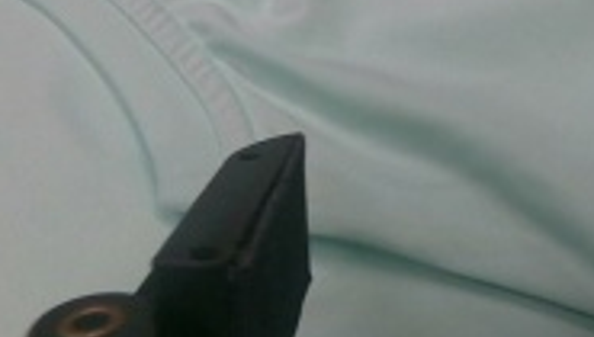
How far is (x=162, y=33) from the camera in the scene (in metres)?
0.157

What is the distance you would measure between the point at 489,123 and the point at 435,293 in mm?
32

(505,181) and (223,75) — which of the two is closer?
(505,181)

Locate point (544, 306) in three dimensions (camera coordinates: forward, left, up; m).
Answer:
(0.117, -0.043, -0.024)

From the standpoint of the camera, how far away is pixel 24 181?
0.146 m

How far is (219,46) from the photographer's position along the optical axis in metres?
0.154

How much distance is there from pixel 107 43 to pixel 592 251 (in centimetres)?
11.0

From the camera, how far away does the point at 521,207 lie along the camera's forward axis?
0.375 feet

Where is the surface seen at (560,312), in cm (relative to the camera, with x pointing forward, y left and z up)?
(11.5, -4.5, -2.5)

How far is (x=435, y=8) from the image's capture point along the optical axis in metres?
0.149

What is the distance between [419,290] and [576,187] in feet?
0.109

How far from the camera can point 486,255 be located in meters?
0.122

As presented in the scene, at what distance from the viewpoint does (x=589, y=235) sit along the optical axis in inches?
4.12

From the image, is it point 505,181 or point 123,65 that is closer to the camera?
point 505,181

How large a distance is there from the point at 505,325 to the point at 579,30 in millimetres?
61

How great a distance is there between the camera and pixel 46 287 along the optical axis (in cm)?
13.5

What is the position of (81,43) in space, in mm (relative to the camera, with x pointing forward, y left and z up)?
(160, 46, 27)

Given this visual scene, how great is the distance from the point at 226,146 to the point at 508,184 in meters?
0.053

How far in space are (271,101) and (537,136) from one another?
5.6cm

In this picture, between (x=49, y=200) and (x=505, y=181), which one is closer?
(x=505, y=181)

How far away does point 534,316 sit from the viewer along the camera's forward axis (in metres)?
0.117
